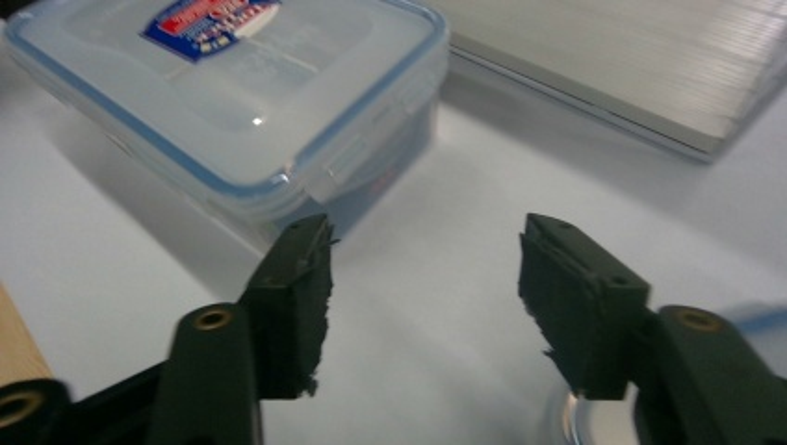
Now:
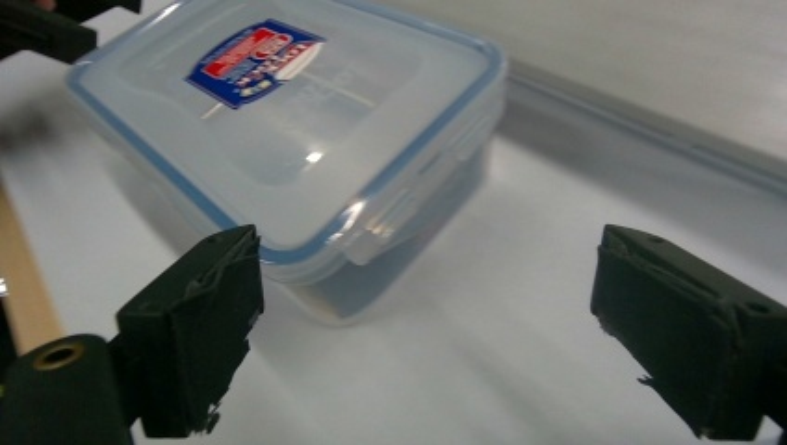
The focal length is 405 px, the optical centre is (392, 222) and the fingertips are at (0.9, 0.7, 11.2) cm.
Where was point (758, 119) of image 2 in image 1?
[659, 91]
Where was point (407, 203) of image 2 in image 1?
[360, 149]
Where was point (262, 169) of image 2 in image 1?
[223, 117]
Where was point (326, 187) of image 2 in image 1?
[284, 133]
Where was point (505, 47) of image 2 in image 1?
[449, 18]
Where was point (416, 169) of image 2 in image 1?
[370, 117]
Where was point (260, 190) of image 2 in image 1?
[221, 135]
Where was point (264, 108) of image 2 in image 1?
[224, 63]
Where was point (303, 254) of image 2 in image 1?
[263, 190]
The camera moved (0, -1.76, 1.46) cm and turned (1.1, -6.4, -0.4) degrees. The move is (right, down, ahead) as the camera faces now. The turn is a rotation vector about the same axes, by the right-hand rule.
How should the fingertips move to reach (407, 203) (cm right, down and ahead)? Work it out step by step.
Match in image 1: (360, 149)
Lens distortion: small
Without the rotation = (360, 149) rotated by (-1.1, 6.4, 0.4) degrees = (406, 157)
Shift in y = 157 - 203 = -46 px
Pixels from centre = 157 - 222 = -65 px
Depth = (focal length * move down - pixels from centre * move ahead) / shift = (405 * (-1.76) - (-65) * 1.46) / (-46) = (-712.8 - (-94.9)) / (-46) = -617.9 / (-46) = 13.4 cm
Right of the camera = (x - centre x) * depth / focal length = (407 - 392) * 13.4 / 405 = 0.5 cm
Down from the camera = (y - centre y) * depth / focal length = (203 - 222) * 13.4 / 405 = -0.6 cm
From the fingertips = (right, down, depth) - fingertips = (0.5, -0.6, 13.4) - (0.9, 0.7, 11.2) = (-0.4, -1.3, 2.2) cm
If I closed now, would that point be between the fingertips? no
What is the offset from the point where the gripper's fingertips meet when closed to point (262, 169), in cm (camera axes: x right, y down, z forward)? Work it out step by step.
Match in image 1: (223, 117)
Lens distortion: small
Without the rotation = (223, 117) rotated by (-1.1, 6.4, 0.4) degrees = (275, 128)
Shift in y = 128 - 169 = -41 px
Pixels from centre = 128 - 222 = -94 px
Depth = (focal length * move down - pixels from centre * move ahead) / shift = (405 * (-1.76) - (-94) * 1.46) / (-41) = (-712.8 - (-137.24)) / (-41) = -575.56 / (-41) = 14.0 cm
Right of the camera = (x - centre x) * depth / focal length = (262 - 392) * 14.0 / 405 = -4.5 cm
Down from the camera = (y - centre y) * depth / focal length = (169 - 222) * 14.0 / 405 = -1.8 cm
From the fingertips = (right, down, depth) - fingertips = (-4.5, -1.8, 14.0) - (0.9, 0.7, 11.2) = (-5.4, -2.5, 2.8) cm
If I closed now, would that point be between the fingertips? no
